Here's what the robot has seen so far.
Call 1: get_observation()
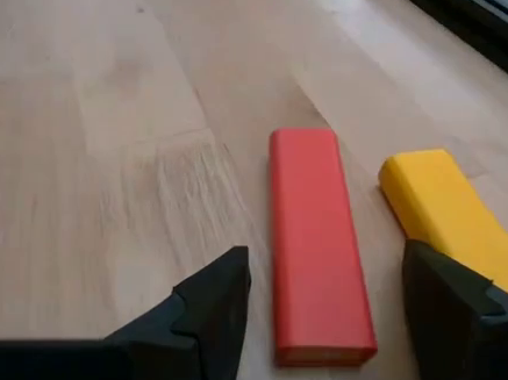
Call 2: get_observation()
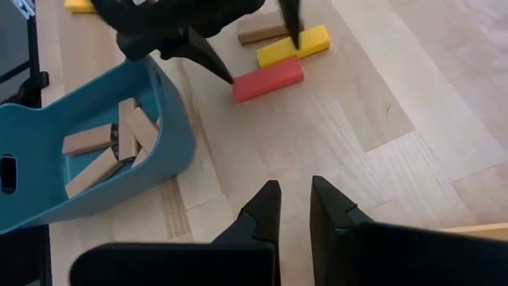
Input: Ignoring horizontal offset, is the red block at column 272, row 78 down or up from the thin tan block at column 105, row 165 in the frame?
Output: up
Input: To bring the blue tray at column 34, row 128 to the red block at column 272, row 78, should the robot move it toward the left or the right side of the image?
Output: right
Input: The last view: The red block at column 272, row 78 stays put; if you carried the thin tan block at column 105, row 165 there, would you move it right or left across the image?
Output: right
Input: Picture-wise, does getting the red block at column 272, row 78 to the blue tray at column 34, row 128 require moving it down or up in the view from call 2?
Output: down
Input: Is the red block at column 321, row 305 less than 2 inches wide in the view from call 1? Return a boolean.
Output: true
